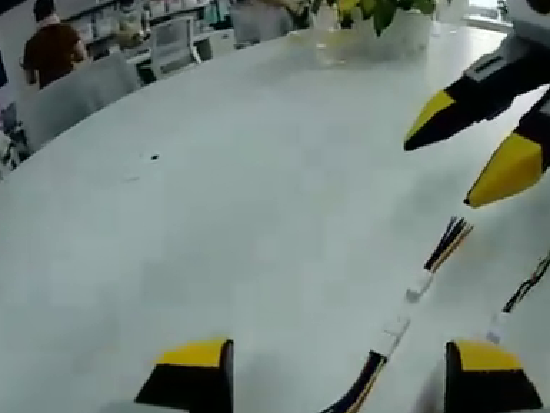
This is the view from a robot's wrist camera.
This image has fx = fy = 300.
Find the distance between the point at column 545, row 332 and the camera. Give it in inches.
Depth: 4.2 inches.
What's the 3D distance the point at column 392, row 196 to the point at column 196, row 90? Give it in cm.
54.6 centimeters
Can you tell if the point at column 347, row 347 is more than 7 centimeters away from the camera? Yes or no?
yes
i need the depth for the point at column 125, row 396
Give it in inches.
Maybe 5.4 inches.
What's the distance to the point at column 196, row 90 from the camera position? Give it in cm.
Around 62.6 centimeters.
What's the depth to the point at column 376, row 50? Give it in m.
The camera is 0.584 meters from the point at column 376, row 50.
